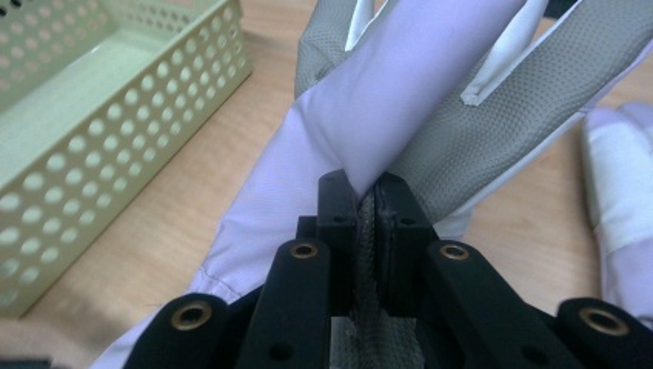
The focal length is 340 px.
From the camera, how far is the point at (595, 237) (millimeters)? 217 mm
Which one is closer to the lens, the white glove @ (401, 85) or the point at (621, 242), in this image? The white glove @ (401, 85)
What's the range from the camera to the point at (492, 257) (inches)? 8.4 in
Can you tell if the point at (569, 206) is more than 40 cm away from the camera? No
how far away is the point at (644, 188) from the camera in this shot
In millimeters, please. 197 mm
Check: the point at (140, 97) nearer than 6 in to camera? No
